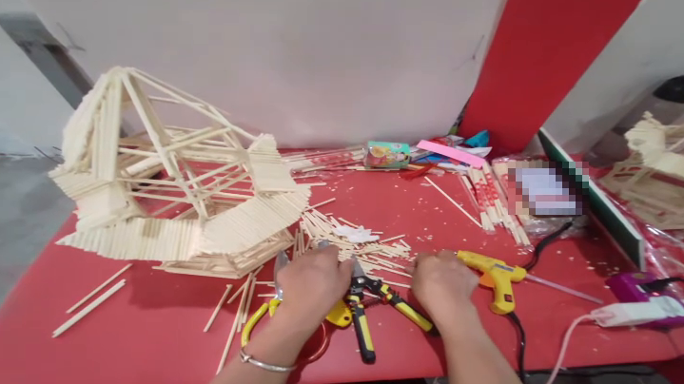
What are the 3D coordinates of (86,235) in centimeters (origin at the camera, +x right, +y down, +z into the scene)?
(-24.5, 5.6, 28.0)

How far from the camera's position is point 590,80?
26.62 inches

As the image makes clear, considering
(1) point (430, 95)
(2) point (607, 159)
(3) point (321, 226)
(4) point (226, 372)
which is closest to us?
(4) point (226, 372)

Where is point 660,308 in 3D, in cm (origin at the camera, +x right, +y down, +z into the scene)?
(42.7, 20.5, 36.6)

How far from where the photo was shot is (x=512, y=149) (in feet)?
2.282

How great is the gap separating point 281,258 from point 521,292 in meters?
0.368

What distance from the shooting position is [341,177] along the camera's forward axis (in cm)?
65.1

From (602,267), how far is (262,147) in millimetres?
584

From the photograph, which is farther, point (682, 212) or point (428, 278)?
point (682, 212)

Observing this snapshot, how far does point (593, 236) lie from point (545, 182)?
0.488ft

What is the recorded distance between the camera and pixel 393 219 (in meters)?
0.541

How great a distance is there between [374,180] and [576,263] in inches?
16.00

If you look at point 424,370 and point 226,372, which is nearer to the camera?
point 226,372

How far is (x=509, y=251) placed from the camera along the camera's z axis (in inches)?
19.23

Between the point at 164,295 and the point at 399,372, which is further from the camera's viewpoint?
the point at 164,295

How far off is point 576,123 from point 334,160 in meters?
0.539

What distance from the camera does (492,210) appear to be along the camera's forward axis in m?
0.560

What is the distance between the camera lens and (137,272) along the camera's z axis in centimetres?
41.8

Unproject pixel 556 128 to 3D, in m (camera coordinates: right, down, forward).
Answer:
(0.487, -0.179, 0.750)

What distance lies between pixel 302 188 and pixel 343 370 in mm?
301

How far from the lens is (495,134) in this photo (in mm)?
687

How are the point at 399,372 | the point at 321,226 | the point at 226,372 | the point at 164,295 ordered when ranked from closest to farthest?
1. the point at 226,372
2. the point at 399,372
3. the point at 164,295
4. the point at 321,226

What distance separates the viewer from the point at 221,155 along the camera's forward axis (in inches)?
16.78
